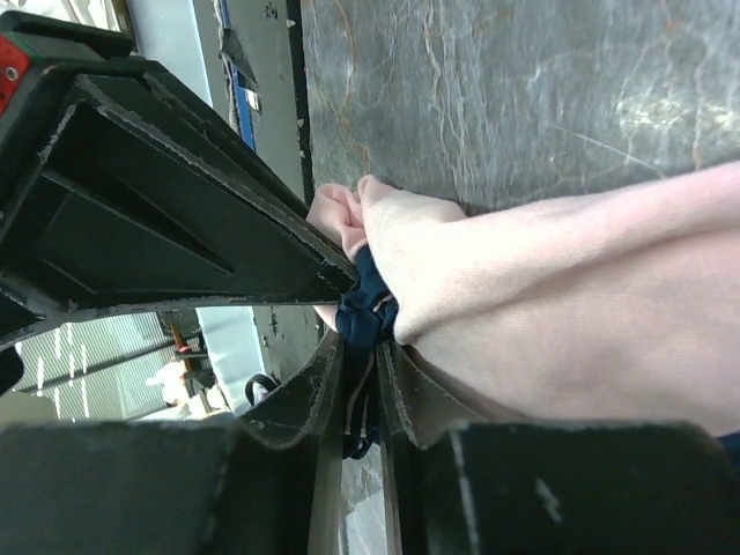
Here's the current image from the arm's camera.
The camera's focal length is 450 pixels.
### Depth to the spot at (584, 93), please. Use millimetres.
~69 millimetres

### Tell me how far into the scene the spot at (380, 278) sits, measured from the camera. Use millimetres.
~123 millimetres

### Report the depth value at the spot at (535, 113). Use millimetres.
~77 millimetres

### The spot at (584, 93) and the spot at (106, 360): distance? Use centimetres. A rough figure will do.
~385 centimetres

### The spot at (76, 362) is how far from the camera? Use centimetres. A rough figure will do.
~325 centimetres

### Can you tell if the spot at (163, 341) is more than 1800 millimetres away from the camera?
Yes

